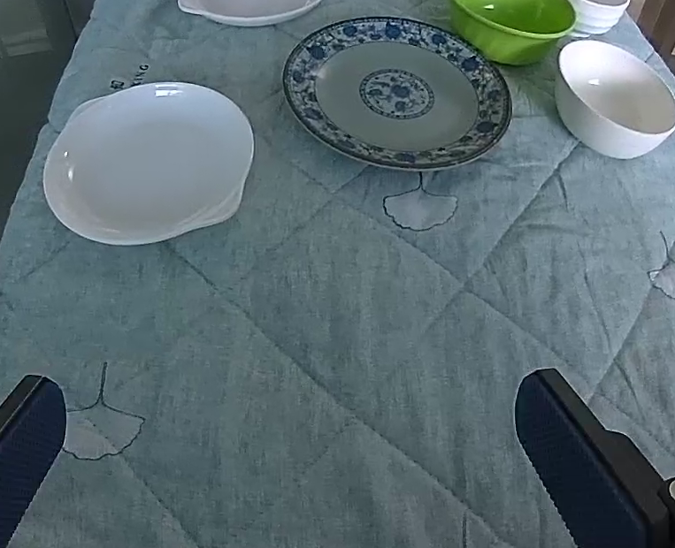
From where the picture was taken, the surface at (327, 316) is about 30cm away.
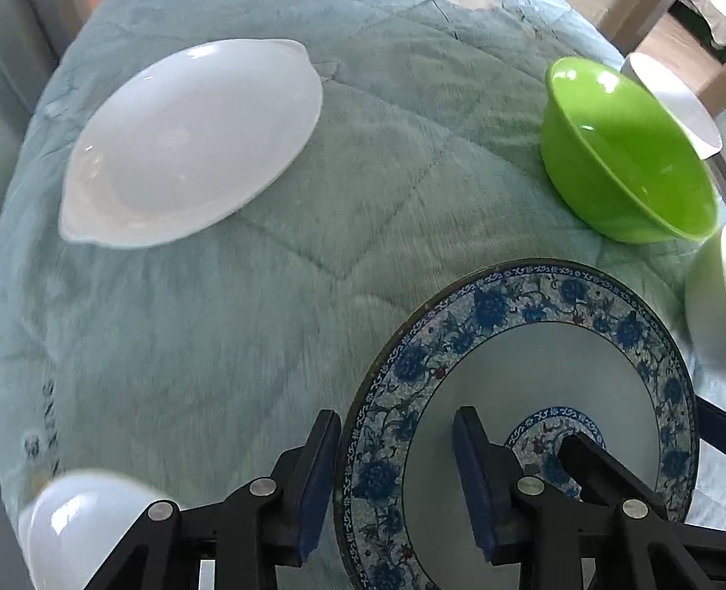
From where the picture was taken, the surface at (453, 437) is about 10cm away.
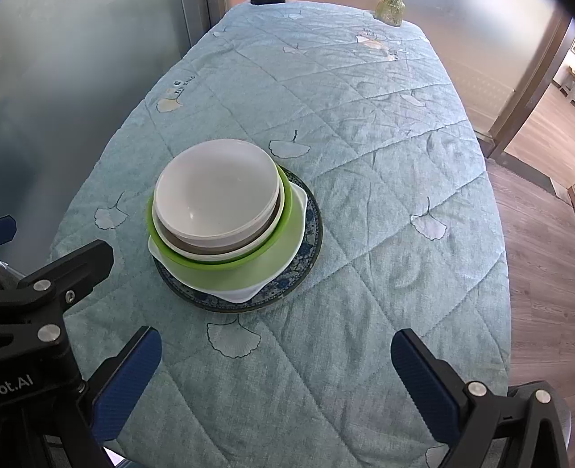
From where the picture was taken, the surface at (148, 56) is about 76cm away.
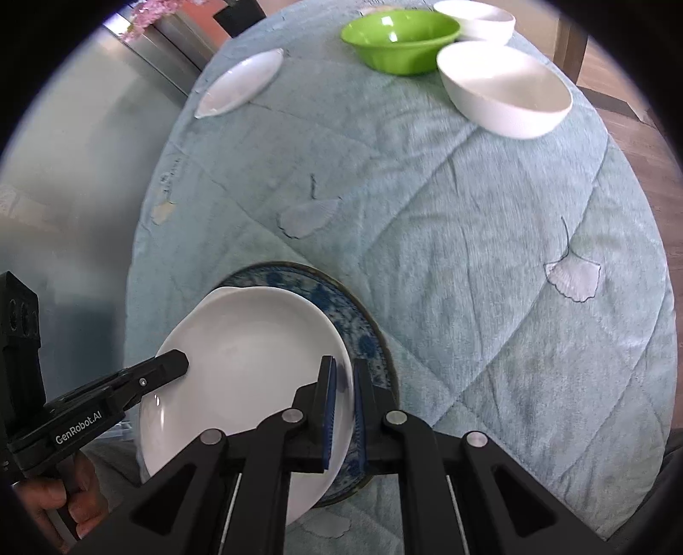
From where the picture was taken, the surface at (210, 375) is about 15cm away.
